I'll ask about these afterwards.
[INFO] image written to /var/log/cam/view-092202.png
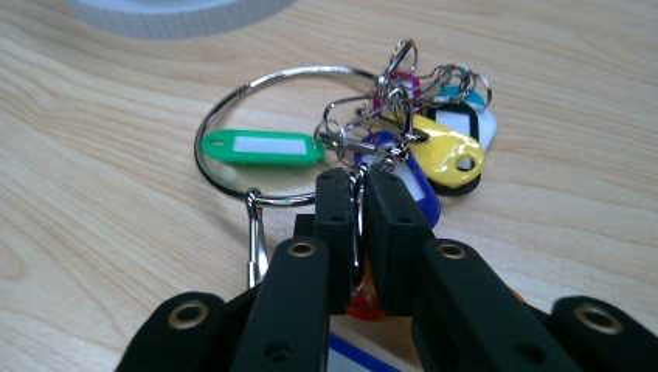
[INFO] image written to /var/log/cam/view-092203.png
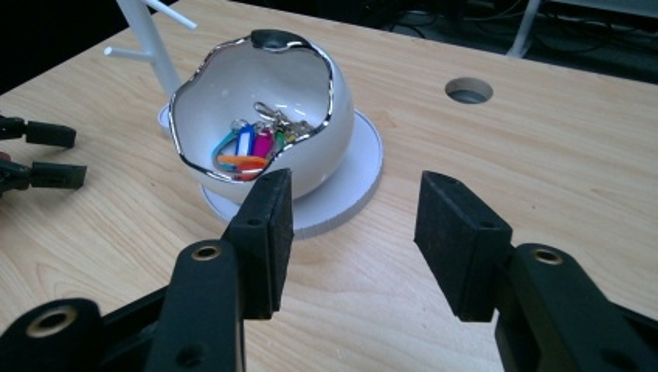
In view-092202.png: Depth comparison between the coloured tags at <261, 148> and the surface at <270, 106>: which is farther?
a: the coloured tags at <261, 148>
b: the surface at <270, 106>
b
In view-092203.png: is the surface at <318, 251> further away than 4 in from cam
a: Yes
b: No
a
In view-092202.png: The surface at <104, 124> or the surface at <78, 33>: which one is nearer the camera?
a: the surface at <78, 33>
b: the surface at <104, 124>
b
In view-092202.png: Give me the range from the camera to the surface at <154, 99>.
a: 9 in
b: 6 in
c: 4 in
b
